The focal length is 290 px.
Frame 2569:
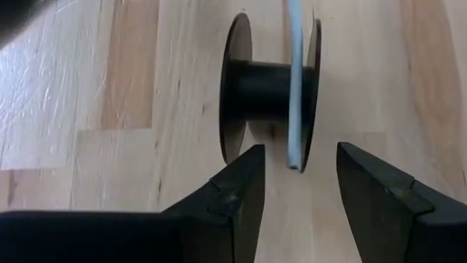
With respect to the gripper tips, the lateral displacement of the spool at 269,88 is 1.1 cm left.
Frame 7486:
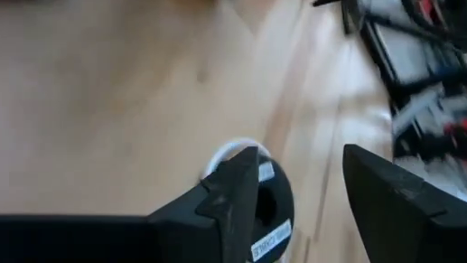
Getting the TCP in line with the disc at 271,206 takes 1.0 cm left and 7.1 cm down.
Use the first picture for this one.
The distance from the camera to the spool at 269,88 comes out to 12.9 cm.
